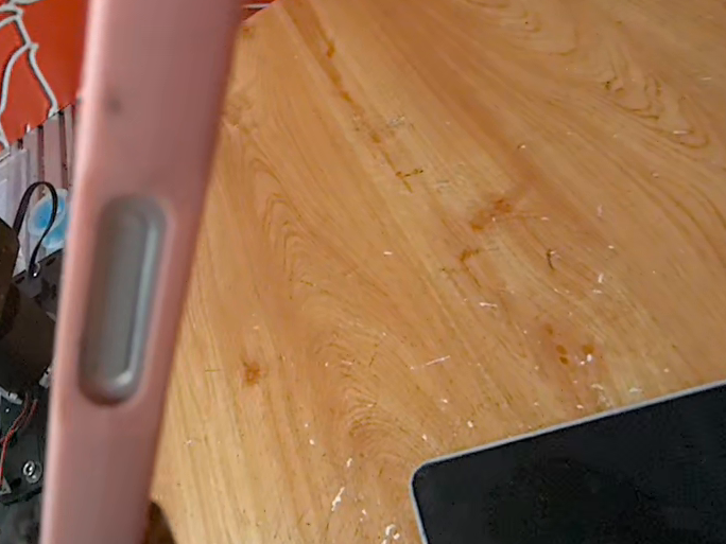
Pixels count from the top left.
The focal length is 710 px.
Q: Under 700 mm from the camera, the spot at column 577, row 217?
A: Yes
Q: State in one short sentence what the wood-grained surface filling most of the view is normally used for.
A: It is normally used as a flat surface for putting things on or working at.
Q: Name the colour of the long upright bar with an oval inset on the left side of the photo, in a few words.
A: Dusty pink
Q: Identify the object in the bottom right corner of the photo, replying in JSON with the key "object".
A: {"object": "flat black device with rounded corners and a thin silver edge"}
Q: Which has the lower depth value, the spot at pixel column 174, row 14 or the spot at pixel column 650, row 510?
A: The spot at pixel column 174, row 14
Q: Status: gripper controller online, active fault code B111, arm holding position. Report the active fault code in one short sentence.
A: The active fault code is B111.
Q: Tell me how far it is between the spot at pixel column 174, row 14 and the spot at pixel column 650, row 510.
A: 361 mm
